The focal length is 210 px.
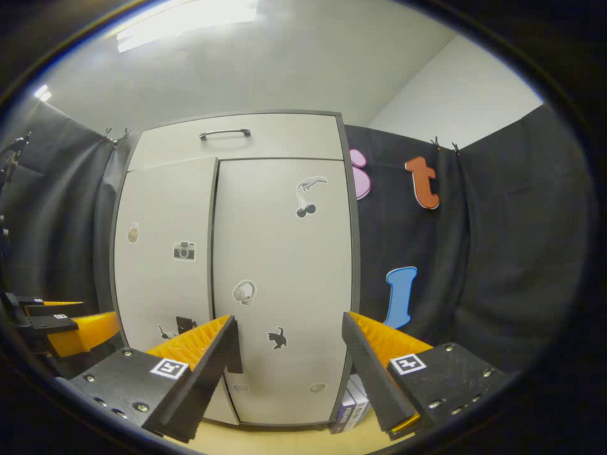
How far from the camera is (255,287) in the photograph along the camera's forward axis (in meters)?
0.331

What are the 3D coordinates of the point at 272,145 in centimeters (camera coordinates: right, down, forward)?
(-6.7, -21.0, 41.8)

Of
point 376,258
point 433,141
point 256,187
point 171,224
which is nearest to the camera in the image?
point 171,224

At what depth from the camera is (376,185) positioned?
2.398ft

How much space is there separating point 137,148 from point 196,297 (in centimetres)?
48.1

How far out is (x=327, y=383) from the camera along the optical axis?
0.306m

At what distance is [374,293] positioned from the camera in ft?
2.196

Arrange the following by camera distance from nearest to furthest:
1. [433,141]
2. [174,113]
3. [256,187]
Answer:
[256,187], [433,141], [174,113]

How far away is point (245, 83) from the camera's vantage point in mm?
1220

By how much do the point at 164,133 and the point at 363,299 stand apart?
0.871 metres

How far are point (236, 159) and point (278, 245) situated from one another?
23.5 centimetres

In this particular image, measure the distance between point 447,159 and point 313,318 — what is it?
1.080 meters

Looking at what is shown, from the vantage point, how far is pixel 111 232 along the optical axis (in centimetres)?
28.5

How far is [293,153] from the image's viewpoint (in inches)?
16.27

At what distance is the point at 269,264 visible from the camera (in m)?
0.342

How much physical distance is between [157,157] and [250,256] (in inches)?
14.82

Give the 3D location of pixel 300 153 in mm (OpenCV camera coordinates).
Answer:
(-4, -183, 414)

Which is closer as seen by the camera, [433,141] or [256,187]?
[256,187]

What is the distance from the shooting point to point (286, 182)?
1.250ft

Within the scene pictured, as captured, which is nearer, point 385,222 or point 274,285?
point 274,285

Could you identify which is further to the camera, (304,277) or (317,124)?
(317,124)

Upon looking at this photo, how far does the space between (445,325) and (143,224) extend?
1.135 metres

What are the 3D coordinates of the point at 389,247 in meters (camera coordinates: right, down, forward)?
(0.316, 0.080, 0.693)
